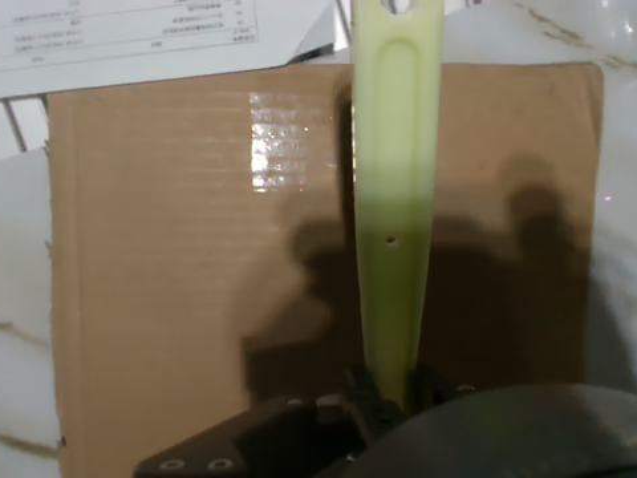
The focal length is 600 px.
Input: What's the straight distance from the cardboard at pixel (x=159, y=266) over to the surface at (x=9, y=43)?
Output: 13.7 centimetres
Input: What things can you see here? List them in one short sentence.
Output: I can see a long yellow-green handle-like object, a piece of brown cardboard, a printed sheet of paper, a pale veined surface and parts of a dark gripper.
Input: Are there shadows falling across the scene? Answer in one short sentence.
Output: Yes, dark shadows fall across the scene.
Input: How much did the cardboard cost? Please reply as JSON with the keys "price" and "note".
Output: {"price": null, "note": "The photo doesn't show what the cardboard cost, so I can't tell."}
